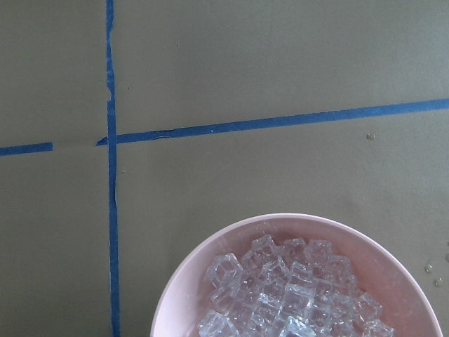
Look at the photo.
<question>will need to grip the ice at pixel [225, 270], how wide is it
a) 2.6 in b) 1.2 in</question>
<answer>b</answer>
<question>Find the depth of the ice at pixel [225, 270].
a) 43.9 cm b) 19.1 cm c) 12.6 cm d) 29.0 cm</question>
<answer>d</answer>
